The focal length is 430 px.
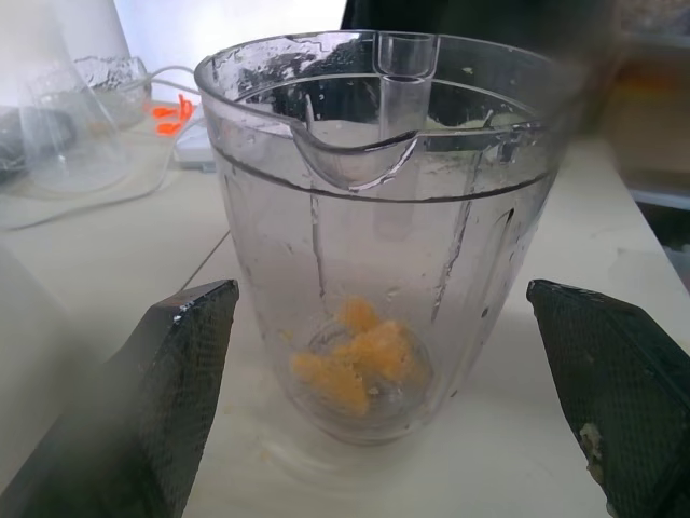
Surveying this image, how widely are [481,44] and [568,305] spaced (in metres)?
0.130

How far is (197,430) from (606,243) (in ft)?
1.299

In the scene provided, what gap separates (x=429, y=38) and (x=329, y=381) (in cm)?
14.8

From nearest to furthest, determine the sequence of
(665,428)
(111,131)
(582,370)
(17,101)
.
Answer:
(665,428) < (582,370) < (17,101) < (111,131)

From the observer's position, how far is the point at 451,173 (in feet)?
0.316

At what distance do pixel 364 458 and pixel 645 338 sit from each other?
0.555 feet

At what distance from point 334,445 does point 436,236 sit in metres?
0.146

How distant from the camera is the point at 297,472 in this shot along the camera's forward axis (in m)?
0.203

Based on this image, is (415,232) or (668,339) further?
(415,232)

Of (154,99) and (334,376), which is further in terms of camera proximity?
(154,99)

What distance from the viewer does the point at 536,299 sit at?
0.311 feet

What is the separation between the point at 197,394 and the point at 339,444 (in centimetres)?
15.7

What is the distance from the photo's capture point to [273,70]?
17.0 cm

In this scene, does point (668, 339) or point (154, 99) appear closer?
point (668, 339)

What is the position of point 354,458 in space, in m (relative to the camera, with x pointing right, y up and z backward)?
(0.006, -0.097, -0.208)

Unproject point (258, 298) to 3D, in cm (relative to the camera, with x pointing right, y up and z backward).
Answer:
(-3.0, -1.4, -15.6)

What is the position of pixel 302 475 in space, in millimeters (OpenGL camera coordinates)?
(-19, -102, -202)

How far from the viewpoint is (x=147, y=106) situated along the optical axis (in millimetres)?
593

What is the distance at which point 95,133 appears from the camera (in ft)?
1.549

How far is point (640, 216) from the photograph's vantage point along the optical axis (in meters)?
0.410

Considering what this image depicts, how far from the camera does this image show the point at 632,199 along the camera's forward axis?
1.446ft

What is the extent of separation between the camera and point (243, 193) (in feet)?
0.392

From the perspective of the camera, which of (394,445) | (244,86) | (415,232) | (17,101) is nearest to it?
(415,232)
